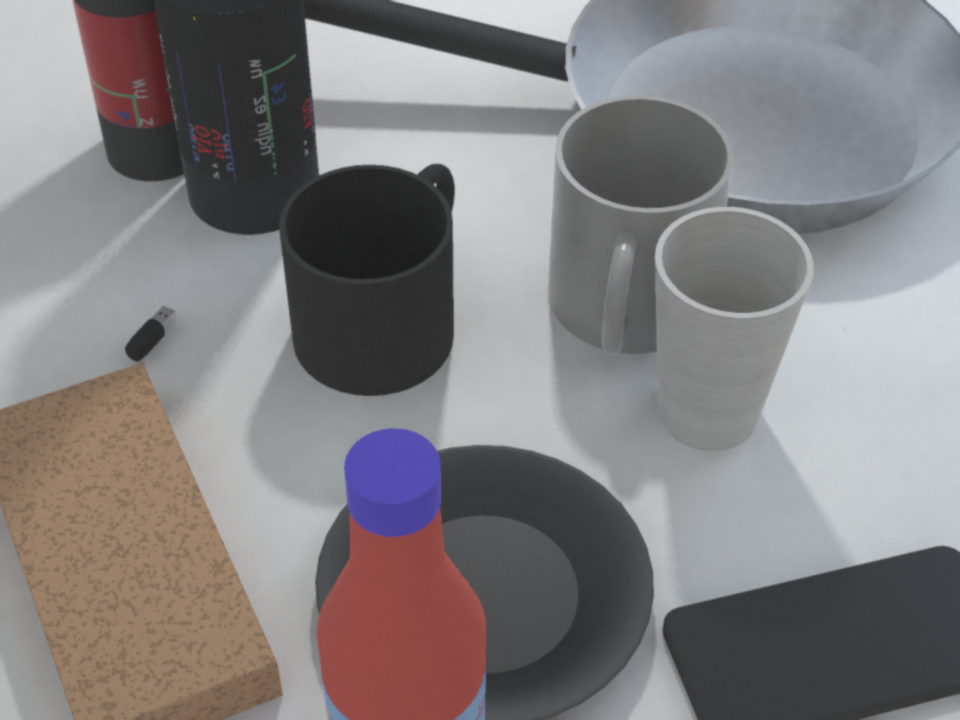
closer one? the plug seen at (150, 334) / the point at (813, 15) The plug seen at (150, 334)
Give me the range from the camera to the cup seen at (718, 346). Answer in centimeters. Roughly 73.0 cm
Work out how far the pan seen at (754, 76) is from the camera's viewpoint. Answer in centimeters. Roughly 99.1 cm
